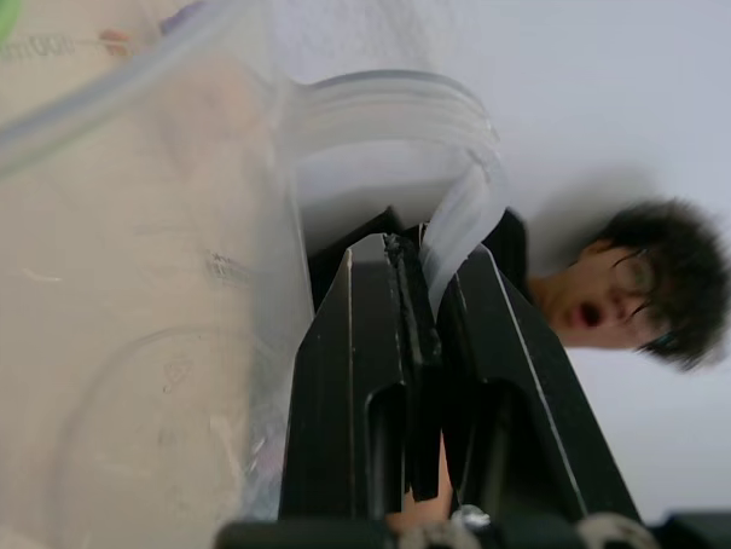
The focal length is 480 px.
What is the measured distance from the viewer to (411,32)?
71.5cm

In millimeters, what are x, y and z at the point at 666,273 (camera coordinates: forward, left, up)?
(758, -485, 1)

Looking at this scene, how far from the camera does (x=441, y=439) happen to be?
0.220ft

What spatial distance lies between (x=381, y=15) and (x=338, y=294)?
2.440 feet

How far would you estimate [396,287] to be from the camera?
0.223ft

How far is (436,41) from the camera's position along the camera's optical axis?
0.72m

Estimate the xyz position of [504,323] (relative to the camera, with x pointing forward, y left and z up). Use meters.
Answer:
(0.064, -0.019, -0.007)

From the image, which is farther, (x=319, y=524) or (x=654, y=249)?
(x=654, y=249)

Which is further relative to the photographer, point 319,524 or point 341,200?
point 341,200

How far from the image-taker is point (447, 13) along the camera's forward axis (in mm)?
698

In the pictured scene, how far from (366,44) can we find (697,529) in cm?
77.7

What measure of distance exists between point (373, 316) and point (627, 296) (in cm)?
83.1

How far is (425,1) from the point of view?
68.9 centimetres

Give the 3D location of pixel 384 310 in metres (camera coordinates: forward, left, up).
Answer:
(0.064, -0.003, -0.005)

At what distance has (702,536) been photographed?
0.05 meters

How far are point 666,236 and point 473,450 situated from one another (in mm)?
852

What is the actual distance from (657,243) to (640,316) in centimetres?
12.2

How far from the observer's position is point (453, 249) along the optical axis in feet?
0.23

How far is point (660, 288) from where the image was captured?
0.76 m
